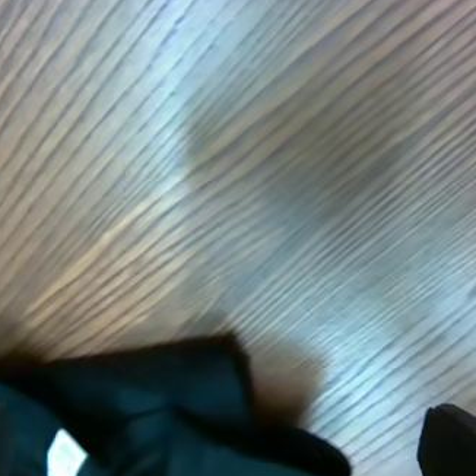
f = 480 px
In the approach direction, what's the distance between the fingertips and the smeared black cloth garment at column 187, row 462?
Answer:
approx. 15.0 cm
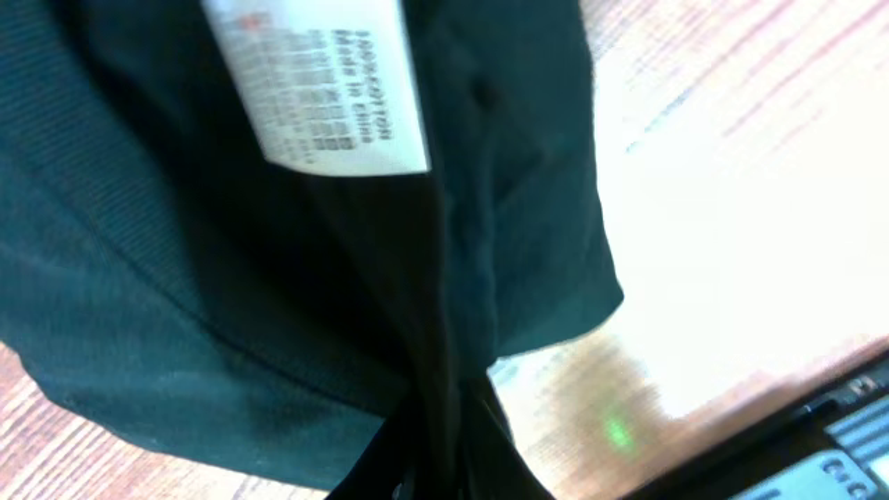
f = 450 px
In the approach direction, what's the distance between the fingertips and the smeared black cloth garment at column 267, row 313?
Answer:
approx. 5.1 cm
